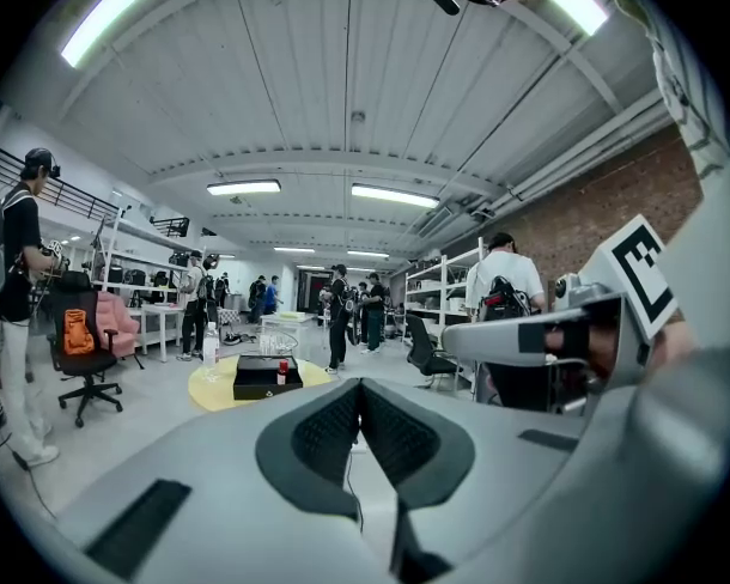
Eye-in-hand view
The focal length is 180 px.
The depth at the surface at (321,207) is eleven feet.
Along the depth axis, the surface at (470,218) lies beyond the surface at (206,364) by eight feet.
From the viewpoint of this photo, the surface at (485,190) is seven feet away.
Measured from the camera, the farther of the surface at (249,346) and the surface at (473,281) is the surface at (249,346).
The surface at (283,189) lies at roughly nine feet from the camera.
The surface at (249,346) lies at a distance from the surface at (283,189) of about ten feet.
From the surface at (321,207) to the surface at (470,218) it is nine feet.
